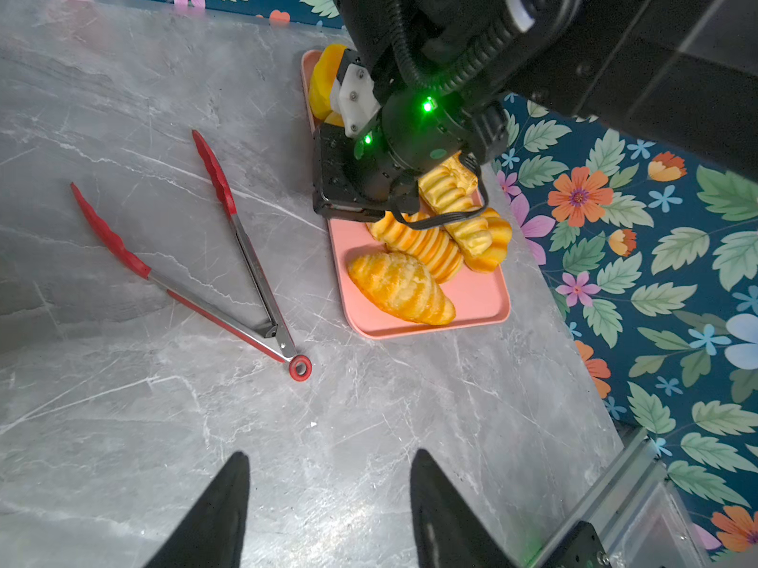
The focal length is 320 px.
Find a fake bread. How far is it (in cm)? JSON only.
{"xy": [393, 279], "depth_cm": 34.5}
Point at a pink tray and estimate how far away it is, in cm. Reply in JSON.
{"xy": [479, 294], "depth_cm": 44.4}
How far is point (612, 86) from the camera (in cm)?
11.7
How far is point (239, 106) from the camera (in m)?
0.380
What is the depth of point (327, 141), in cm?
26.6
